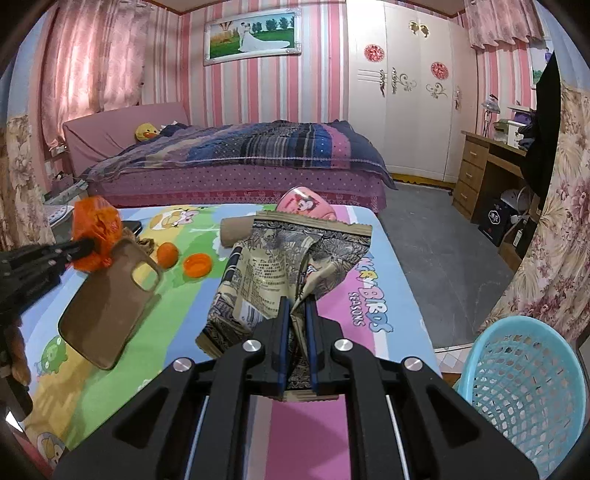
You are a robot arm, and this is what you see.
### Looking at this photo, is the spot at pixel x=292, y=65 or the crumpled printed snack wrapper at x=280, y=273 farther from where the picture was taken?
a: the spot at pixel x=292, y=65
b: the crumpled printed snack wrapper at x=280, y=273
a

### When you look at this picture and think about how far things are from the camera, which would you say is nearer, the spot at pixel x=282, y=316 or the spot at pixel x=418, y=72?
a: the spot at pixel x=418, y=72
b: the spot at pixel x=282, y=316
b

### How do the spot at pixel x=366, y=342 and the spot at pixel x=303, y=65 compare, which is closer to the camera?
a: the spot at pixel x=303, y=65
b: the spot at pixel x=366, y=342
b

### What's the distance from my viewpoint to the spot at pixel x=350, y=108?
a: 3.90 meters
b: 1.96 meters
b

